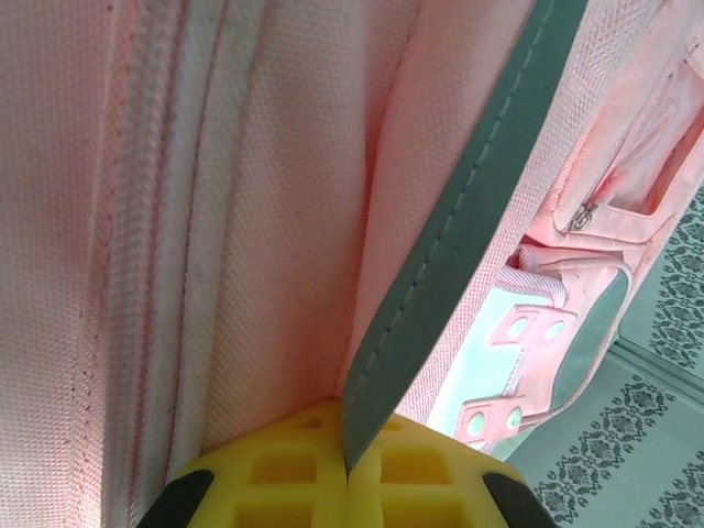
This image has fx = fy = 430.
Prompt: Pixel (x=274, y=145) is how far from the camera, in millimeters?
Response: 71

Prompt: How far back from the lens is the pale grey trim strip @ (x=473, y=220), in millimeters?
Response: 63

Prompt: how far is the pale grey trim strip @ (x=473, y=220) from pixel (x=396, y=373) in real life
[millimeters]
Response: 26

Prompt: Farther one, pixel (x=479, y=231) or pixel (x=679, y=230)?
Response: pixel (x=679, y=230)

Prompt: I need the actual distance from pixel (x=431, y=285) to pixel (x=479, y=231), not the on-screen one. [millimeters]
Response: 10

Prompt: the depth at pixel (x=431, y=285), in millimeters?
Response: 65

